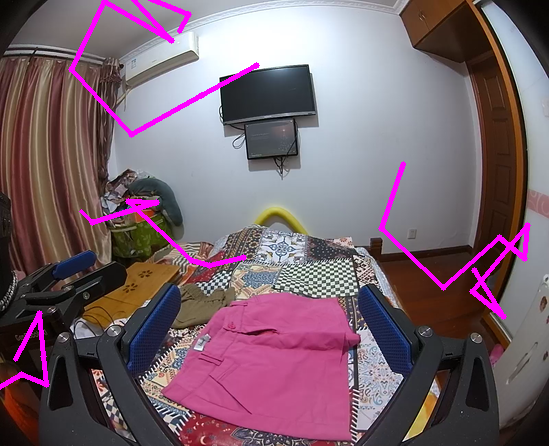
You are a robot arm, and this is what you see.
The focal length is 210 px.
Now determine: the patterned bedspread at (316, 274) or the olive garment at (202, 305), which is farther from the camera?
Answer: The patterned bedspread.
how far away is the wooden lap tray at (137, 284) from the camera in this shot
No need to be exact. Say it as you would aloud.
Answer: Thirty-three inches.
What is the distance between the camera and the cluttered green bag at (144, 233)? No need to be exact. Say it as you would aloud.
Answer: Sixty inches.
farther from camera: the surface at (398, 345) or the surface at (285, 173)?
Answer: The surface at (285, 173).
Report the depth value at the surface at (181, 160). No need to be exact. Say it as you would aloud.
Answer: Sixty-eight inches.
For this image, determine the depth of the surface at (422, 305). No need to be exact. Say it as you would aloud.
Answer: Forty-five inches.
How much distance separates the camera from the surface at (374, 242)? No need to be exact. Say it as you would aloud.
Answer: Forty-two inches.
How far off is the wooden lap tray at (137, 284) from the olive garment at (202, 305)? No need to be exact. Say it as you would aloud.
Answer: Nineteen inches.
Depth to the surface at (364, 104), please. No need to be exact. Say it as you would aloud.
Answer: Fifty-three inches.
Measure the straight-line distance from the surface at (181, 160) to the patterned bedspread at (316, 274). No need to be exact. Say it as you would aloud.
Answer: Sixty-two inches.
